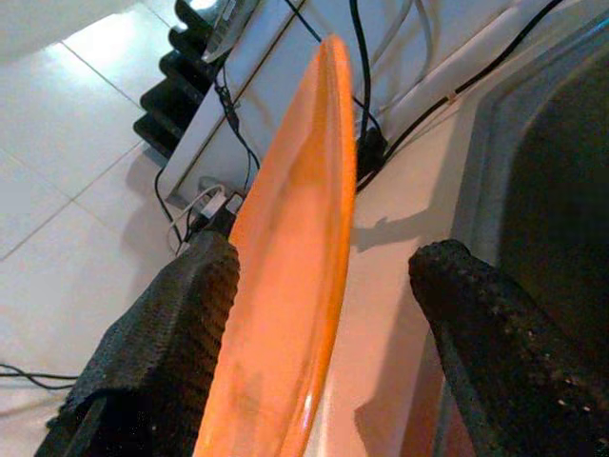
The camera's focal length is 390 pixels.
Let me check the distance from the point at <554, 120> to the point at <418, 254>. Use centimetres. 25.8 cm or so.
Let me check the distance from the point at <572, 50> to the point at <247, 81>. Use centimetres. 38.6 cm or so.
Let me check the distance from the point at <314, 170> to the point at <157, 405>. Use centimetres. 12.6 cm or so.
What depth does the camera see the point at <247, 81> at? Use centimetres. Roughly 54.0 cm.
Along the viewing direction, how far away is the point at <418, 254>? Use centimetres. 10.1 cm.
Which of the point at <157, 405> and the point at <572, 50> is at the front, depth-wise? I'd say the point at <157, 405>.
